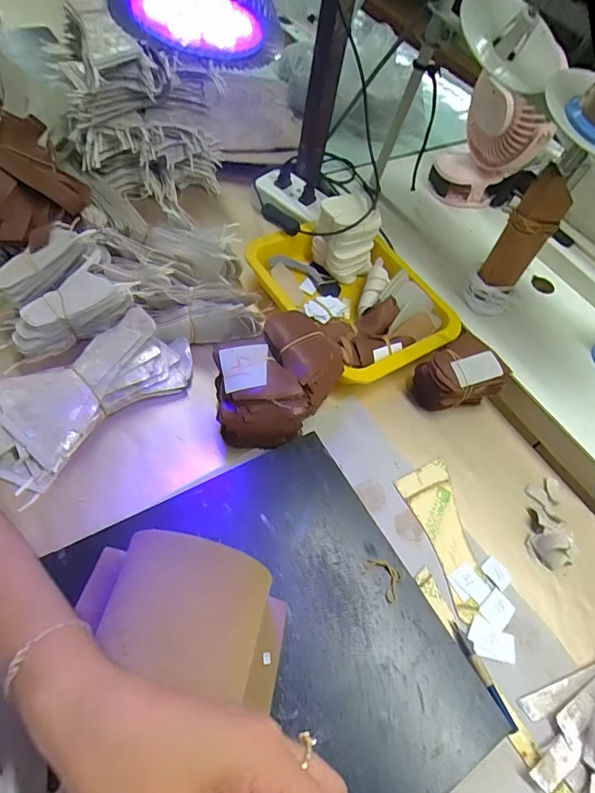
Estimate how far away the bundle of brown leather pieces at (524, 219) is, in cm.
51.4
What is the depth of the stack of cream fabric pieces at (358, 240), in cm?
61.7
